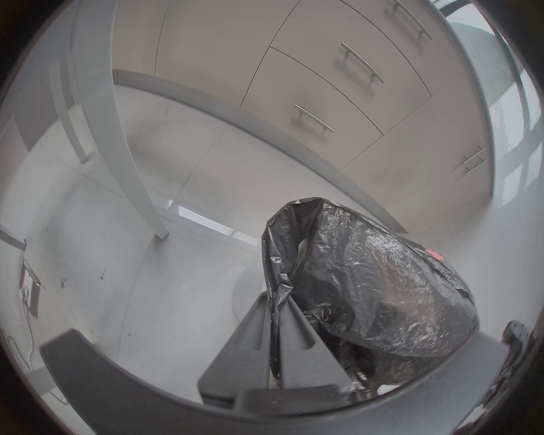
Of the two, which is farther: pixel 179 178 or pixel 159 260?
pixel 179 178

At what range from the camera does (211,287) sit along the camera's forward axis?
297mm

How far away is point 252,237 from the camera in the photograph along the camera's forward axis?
15.62 inches

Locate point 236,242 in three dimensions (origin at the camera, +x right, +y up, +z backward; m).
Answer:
(-0.091, -0.063, -0.371)

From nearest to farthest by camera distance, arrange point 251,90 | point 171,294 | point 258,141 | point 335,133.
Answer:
point 171,294, point 251,90, point 335,133, point 258,141

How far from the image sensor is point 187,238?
1.037 feet

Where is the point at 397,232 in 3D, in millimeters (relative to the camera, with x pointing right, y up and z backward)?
(961, -109, -904)

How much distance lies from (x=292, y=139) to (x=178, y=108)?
0.488 metres

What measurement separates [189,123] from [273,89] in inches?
12.87

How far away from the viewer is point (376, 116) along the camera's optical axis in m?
0.346

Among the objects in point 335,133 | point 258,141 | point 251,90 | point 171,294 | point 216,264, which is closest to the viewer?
point 171,294

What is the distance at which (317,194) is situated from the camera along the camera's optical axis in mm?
609

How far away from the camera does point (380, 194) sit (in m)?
0.613

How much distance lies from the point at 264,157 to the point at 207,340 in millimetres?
594

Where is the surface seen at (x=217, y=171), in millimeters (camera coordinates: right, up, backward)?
(-168, 145, -425)

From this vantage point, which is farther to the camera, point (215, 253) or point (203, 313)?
point (215, 253)

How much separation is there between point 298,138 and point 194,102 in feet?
1.488

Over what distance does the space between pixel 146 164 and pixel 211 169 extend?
0.197m

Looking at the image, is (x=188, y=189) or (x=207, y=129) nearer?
(x=188, y=189)

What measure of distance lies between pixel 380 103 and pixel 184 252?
681mm

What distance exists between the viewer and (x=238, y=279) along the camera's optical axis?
33.5cm

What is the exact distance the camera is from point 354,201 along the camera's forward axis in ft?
2.481

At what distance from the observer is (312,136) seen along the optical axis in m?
0.474
